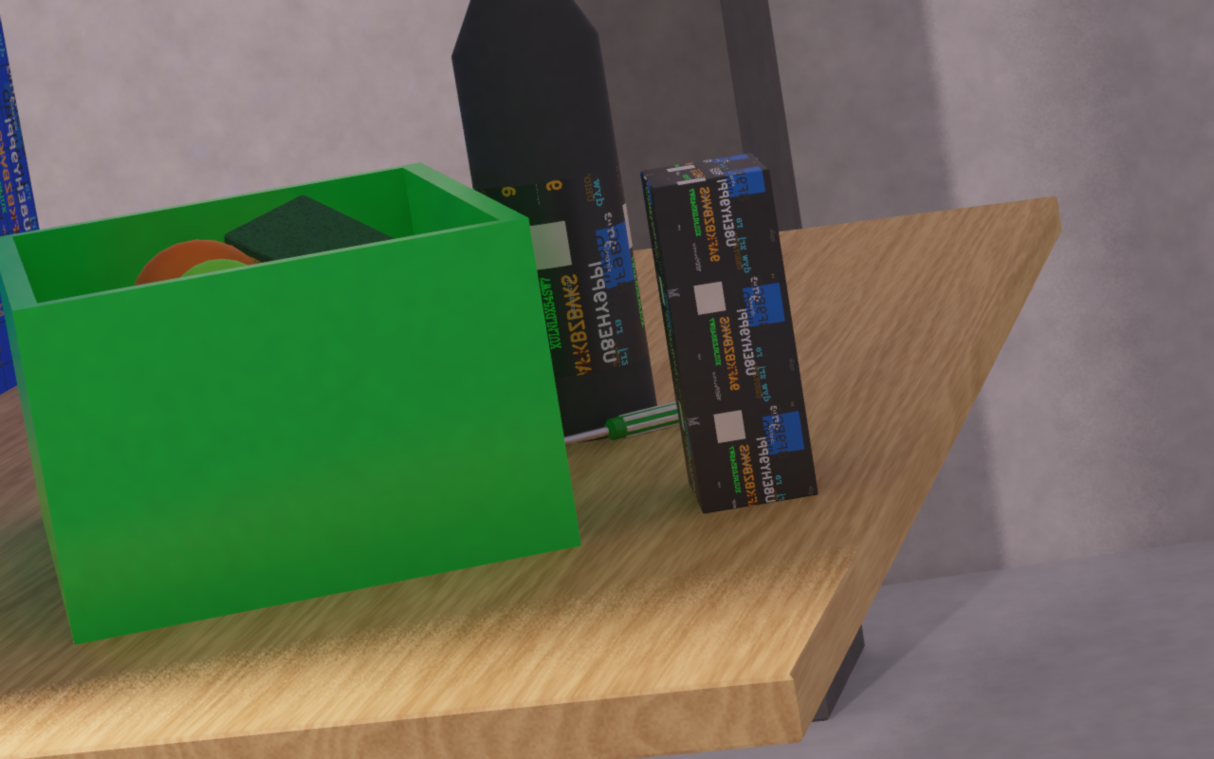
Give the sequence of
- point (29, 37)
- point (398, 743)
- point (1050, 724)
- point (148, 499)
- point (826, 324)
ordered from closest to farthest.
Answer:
point (398, 743) → point (148, 499) → point (826, 324) → point (1050, 724) → point (29, 37)

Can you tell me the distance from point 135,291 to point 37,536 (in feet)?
1.205

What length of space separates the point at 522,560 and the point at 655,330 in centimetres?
69.7

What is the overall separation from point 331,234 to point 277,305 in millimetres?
252

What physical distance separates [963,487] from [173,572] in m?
3.765

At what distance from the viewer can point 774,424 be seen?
1.901 meters

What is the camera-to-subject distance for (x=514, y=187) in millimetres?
2144

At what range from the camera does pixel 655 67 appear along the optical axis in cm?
472.4

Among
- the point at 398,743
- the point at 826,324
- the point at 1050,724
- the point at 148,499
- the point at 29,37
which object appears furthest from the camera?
the point at 29,37

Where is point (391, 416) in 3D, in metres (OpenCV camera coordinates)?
(-0.108, 0.018, 1.849)

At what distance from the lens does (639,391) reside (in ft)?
7.145

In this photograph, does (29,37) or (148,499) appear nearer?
(148,499)

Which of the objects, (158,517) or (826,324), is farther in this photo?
(826,324)

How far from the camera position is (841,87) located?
5.434 metres

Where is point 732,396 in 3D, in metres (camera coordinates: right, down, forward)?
(0.065, 0.009, 1.897)

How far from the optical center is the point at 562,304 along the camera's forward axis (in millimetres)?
2151

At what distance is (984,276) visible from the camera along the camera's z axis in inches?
100.50

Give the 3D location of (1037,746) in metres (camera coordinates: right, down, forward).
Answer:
(0.534, 0.455, 4.576)

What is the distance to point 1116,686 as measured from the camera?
479.1 cm

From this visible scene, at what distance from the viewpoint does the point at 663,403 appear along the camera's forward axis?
2252 millimetres

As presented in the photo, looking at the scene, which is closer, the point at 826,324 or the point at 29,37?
the point at 826,324

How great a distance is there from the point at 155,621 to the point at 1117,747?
282.8cm

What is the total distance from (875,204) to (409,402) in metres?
3.655
